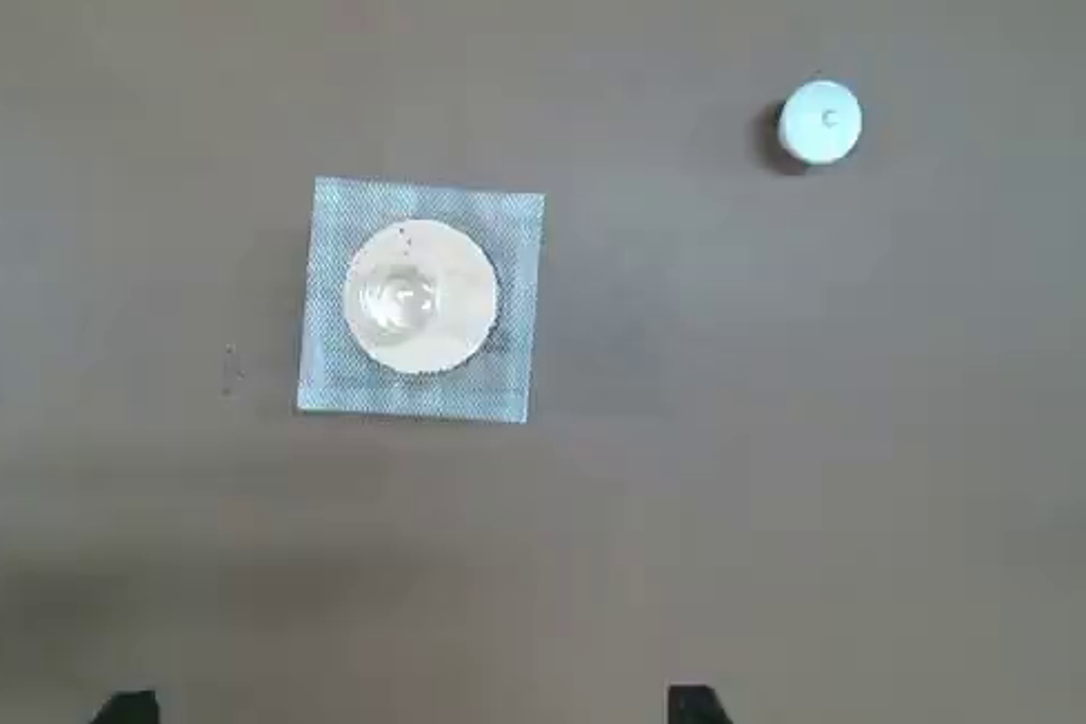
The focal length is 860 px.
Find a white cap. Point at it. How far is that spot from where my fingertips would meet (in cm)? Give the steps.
Where the fingertips would meet: at (422, 693), depth ≈ 15.6 cm
White cap: at (818, 127), depth ≈ 54.8 cm
Ahead = object depth − fingertip depth = 54.8 − 15.6 = 39.2 cm
Right of the fingertips ≈ 23.2 cm
Down from the fingertips ≈ -22.4 cm
Distance = √(ahead² + right² + down²) = √(39.2² + 23.2² + (-22.4)²) = 50.8 cm
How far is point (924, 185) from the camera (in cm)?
58.7
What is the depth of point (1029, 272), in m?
0.591
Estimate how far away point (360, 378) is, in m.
0.470
